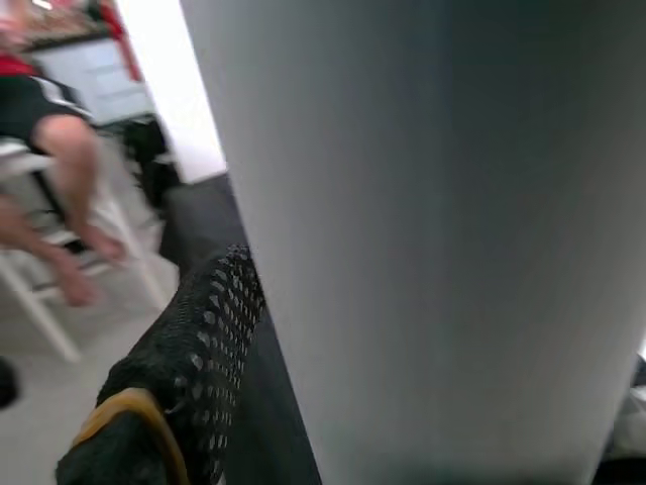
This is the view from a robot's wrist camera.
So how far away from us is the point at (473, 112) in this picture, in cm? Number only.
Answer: 3.3
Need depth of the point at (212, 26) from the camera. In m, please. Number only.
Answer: 0.039
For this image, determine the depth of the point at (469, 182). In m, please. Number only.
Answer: 0.036
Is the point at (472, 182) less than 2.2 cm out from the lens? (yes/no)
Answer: No
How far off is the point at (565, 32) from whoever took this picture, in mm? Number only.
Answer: 31
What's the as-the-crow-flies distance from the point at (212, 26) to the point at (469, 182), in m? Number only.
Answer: 0.028
